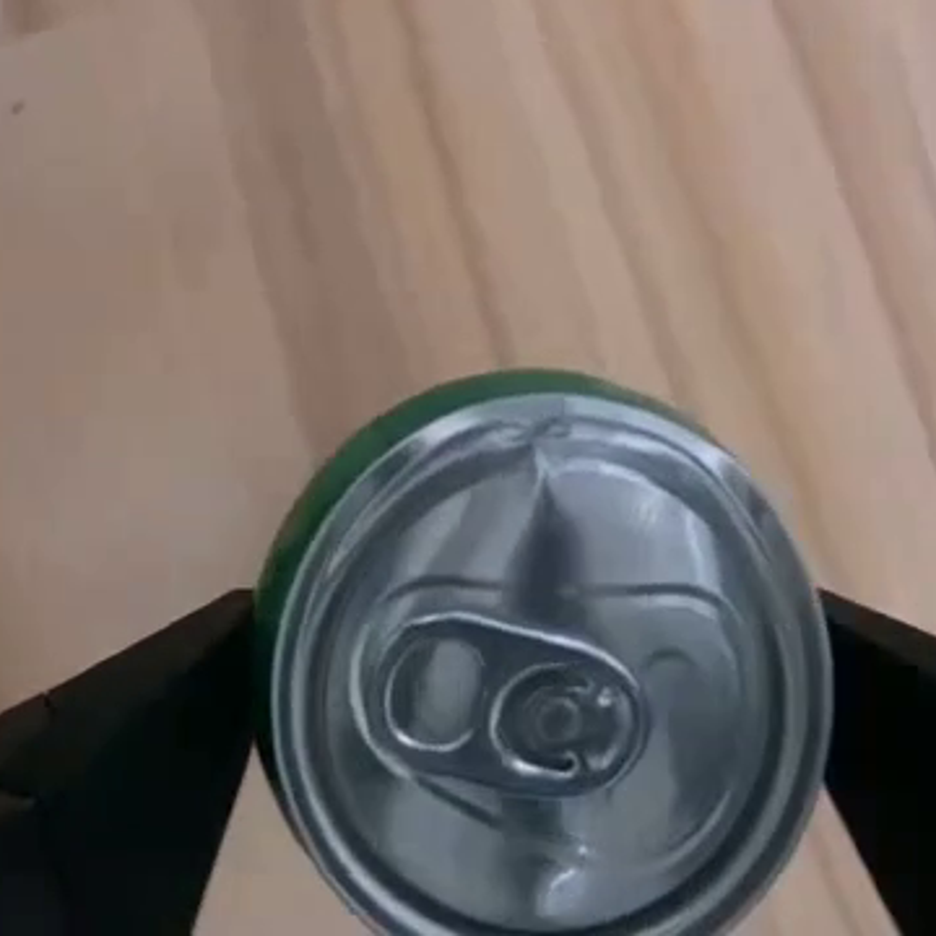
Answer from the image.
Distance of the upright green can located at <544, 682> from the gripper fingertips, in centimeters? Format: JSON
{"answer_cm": 2.8}
